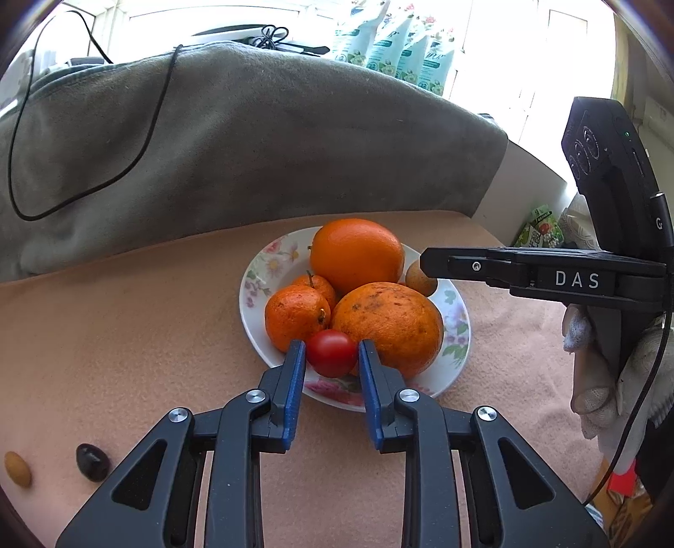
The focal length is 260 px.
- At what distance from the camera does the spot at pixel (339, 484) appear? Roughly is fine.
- approx. 11 centimetres
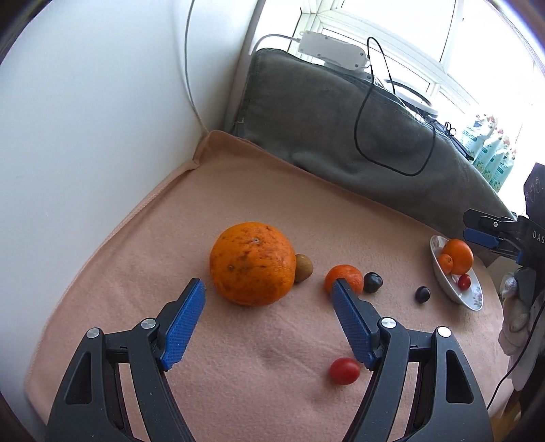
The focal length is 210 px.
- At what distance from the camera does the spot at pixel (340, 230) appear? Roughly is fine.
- approx. 28 centimetres
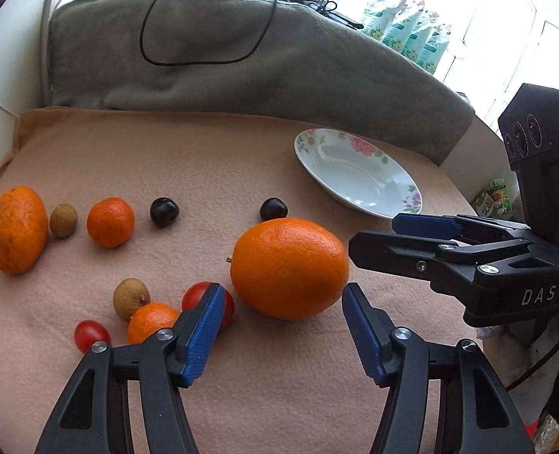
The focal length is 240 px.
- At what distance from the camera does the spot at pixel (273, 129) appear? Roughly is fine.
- approx. 33 centimetres
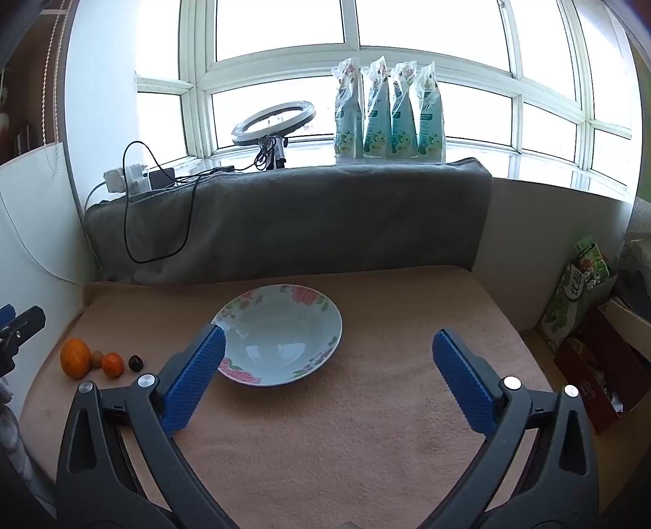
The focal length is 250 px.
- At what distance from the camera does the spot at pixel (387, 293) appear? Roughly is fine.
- approx. 39 centimetres
